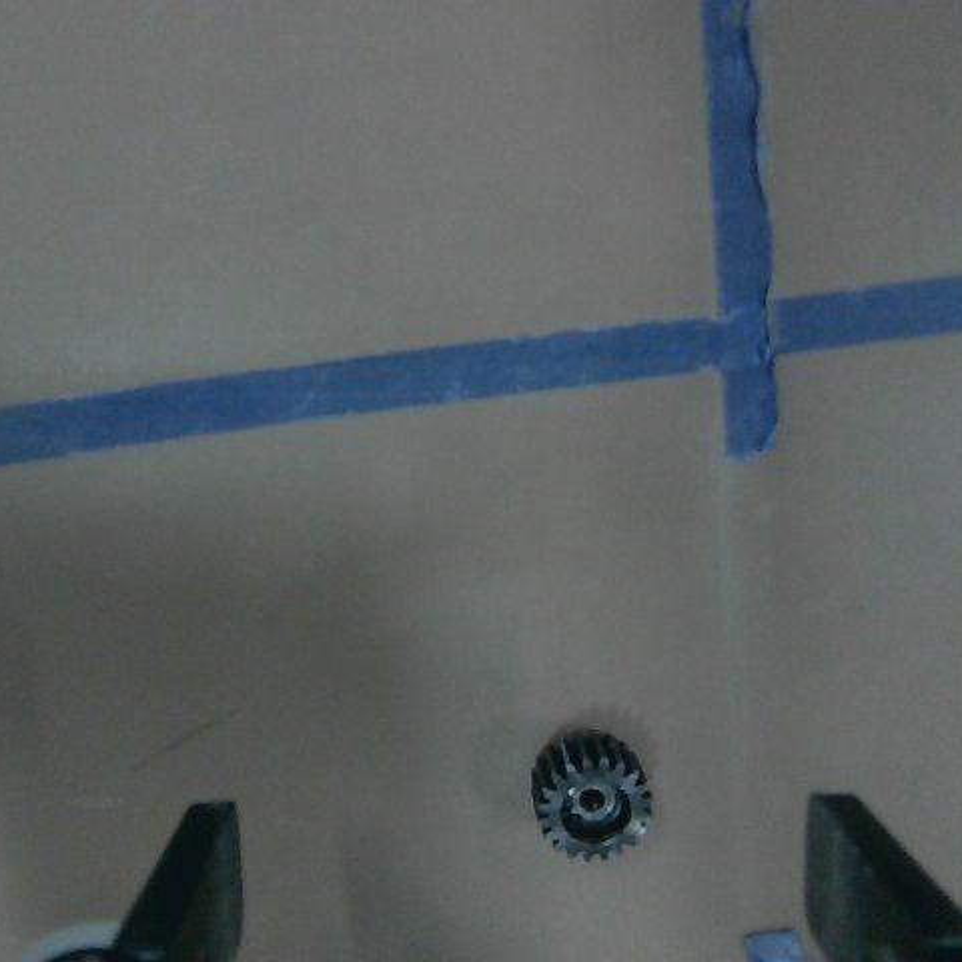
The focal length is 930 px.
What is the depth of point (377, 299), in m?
0.16
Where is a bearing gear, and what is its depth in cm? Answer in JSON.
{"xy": [592, 800], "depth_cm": 17.8}
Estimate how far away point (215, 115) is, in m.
0.15
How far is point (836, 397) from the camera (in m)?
0.17
